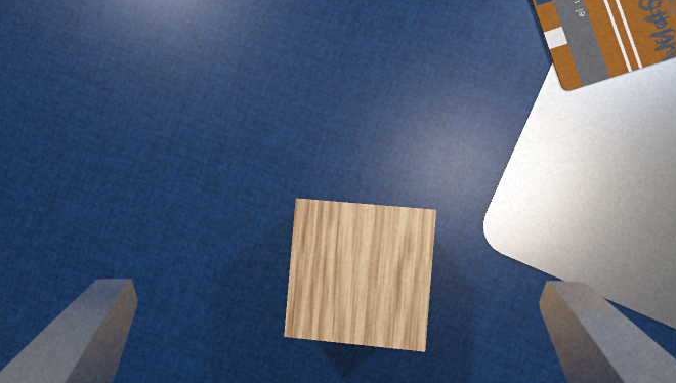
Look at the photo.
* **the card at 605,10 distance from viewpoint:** 0.203 m
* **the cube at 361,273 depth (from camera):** 0.157 m
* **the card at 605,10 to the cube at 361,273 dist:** 0.148 m
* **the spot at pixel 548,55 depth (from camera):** 0.204 m
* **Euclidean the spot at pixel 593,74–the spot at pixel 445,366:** 0.132 m
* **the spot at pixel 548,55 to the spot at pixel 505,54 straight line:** 0.017 m
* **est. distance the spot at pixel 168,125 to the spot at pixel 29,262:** 0.087 m
